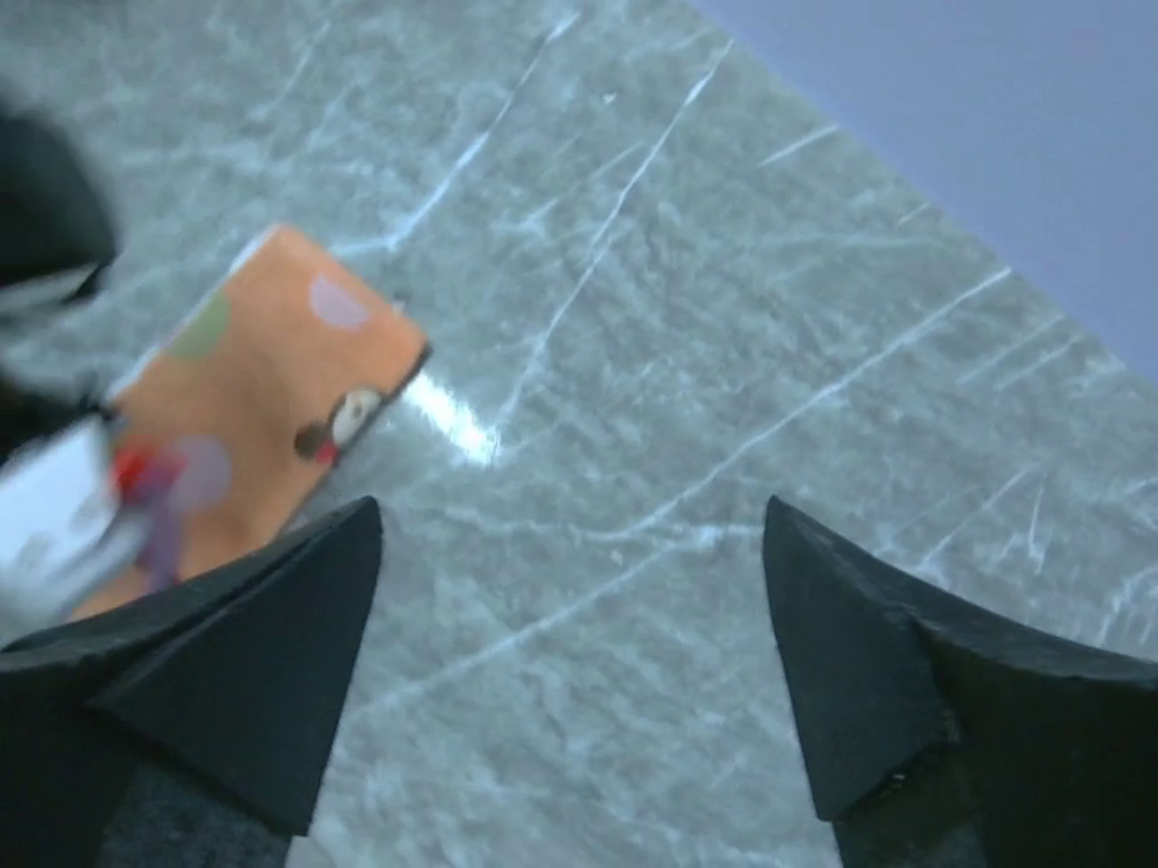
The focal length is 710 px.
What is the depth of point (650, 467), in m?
0.427
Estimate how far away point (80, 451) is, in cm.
24.8
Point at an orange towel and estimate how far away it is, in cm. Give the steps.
Position in the image: (279, 369)
Endpoints: (172, 340), (325, 474)
Span in the image = sqrt((325 - 172)^2 + (474 - 340)^2) = 203 px
Real span ≈ 12.3 cm
Distance = focal length * real span / span in the image = 710 * 12.3 / 203 = 43.0 cm
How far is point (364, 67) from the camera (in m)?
0.460
